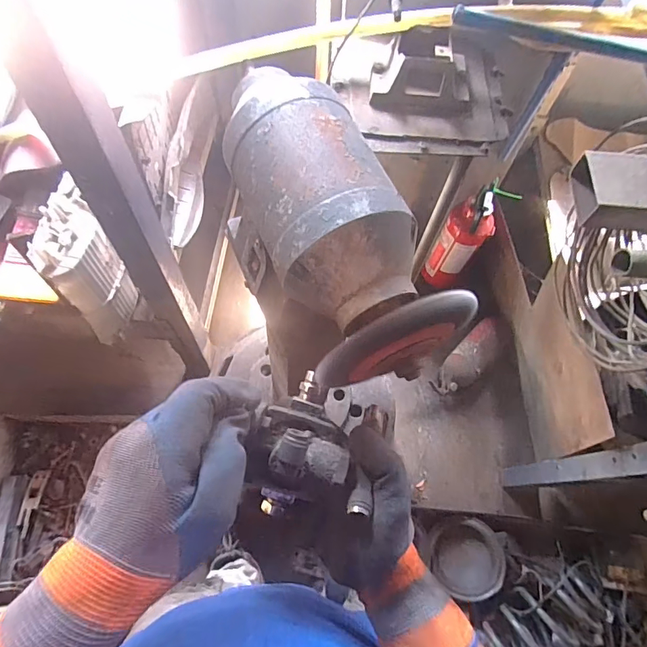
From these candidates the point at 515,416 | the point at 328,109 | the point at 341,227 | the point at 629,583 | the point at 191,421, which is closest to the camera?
the point at 191,421

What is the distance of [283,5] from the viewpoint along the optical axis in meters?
1.310

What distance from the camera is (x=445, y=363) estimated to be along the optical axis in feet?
4.432

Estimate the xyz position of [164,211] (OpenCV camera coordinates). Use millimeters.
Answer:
(-397, -279, 1089)

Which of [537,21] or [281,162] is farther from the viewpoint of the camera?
[537,21]

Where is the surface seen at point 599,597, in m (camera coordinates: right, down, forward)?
(0.647, 0.641, 1.024)

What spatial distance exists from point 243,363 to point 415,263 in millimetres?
522

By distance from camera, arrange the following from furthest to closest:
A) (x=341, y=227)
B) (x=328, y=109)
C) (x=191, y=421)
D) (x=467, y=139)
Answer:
(x=467, y=139), (x=328, y=109), (x=341, y=227), (x=191, y=421)

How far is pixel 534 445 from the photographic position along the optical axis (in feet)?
4.294

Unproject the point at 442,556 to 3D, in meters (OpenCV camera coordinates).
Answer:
(0.321, 0.626, 1.174)

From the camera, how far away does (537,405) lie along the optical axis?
126.1 cm

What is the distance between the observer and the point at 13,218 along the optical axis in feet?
3.679

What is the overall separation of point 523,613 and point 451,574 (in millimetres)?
180

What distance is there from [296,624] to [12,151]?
1.194m

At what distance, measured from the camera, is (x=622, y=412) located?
0.924 meters

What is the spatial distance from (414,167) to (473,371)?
0.630 meters

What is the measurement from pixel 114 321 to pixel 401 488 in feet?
2.951

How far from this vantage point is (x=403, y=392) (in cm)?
139.7

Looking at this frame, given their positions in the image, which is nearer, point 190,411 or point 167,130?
point 190,411

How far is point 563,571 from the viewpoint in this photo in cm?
107.2

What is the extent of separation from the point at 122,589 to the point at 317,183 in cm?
28.1

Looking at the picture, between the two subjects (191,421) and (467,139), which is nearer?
(191,421)

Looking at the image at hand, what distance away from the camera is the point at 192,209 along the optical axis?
1289mm
